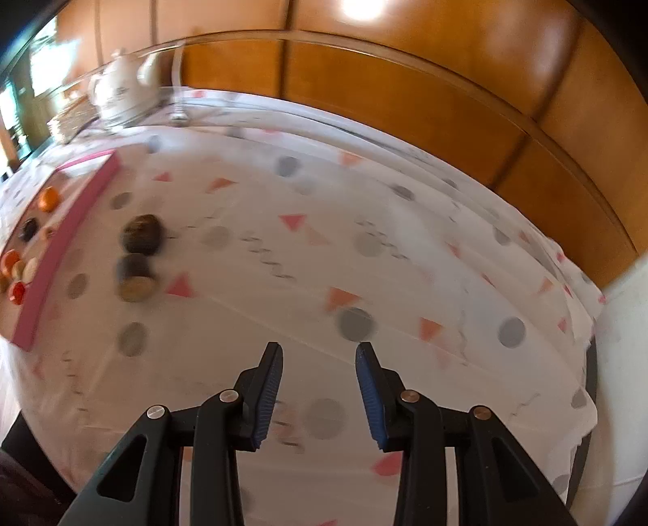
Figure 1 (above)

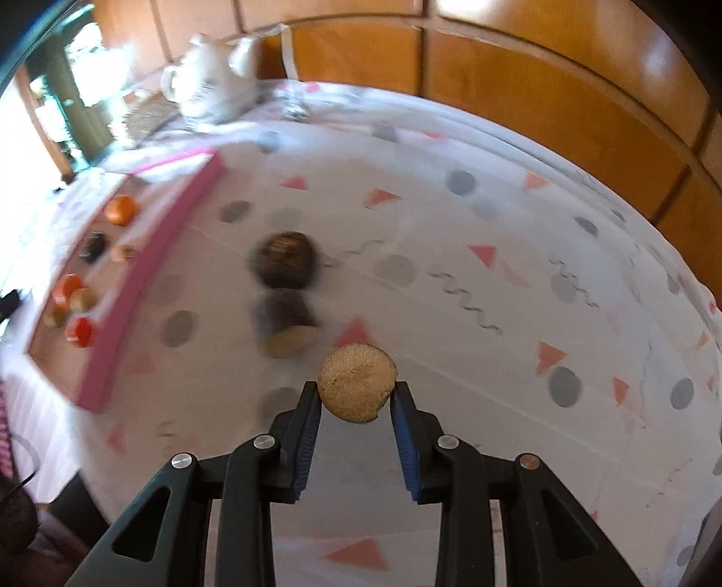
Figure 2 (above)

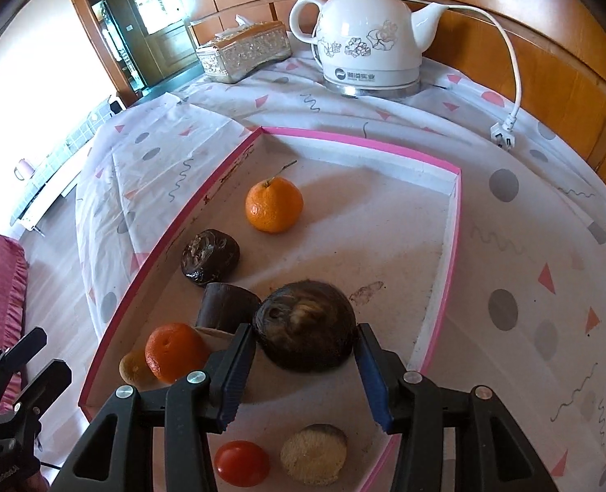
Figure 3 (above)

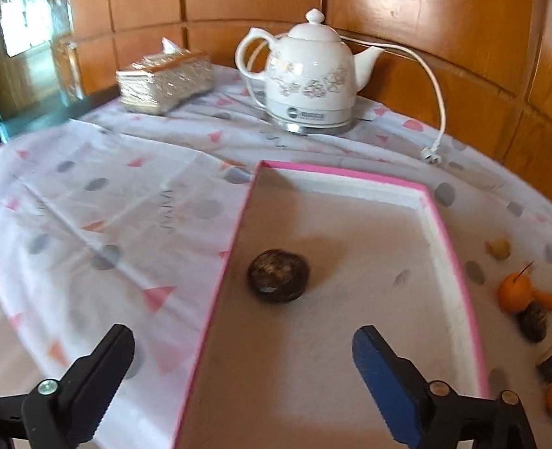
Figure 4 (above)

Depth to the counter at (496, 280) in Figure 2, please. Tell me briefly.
Roughly 19.2 cm.
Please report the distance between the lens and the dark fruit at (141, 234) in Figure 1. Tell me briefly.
Approximately 18.5 cm.
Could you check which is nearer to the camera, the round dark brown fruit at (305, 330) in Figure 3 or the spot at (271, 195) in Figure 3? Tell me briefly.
Pretty sure it's the round dark brown fruit at (305, 330) in Figure 3.
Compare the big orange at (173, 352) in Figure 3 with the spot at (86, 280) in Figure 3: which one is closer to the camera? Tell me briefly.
The closer one is the big orange at (173, 352) in Figure 3.
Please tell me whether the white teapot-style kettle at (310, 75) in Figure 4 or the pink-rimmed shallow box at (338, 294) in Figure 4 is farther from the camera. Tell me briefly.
The more distant is the white teapot-style kettle.
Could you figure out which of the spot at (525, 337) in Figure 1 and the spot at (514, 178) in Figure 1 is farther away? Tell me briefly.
I think the spot at (514, 178) in Figure 1.
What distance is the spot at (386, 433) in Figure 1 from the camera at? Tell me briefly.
The camera is 6.4 cm from the spot at (386, 433) in Figure 1.
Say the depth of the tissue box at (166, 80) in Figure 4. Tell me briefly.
Approximately 45.2 cm.
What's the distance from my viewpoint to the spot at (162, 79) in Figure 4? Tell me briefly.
44.4 cm from the camera.
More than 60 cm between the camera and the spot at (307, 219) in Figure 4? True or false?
false
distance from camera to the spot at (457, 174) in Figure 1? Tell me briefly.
About 31.2 cm.
